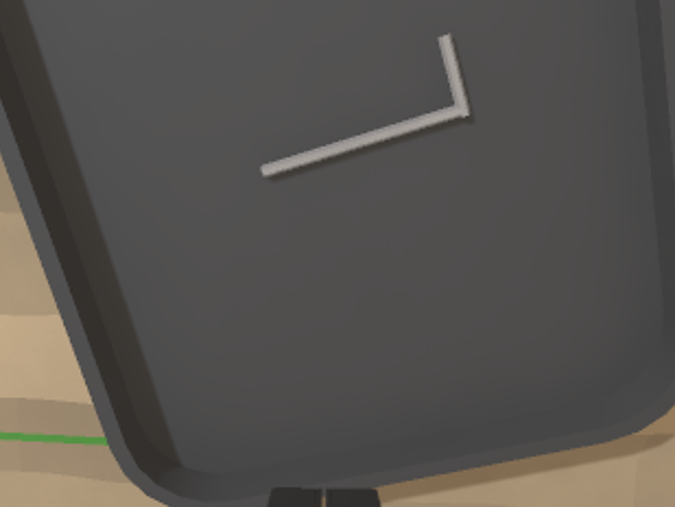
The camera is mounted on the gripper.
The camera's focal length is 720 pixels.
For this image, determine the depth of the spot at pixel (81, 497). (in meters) 0.289 m.
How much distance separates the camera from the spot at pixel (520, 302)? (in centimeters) 26.3 cm.
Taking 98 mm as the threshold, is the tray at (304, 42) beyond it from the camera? Yes.
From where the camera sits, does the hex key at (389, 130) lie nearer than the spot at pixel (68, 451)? Yes.
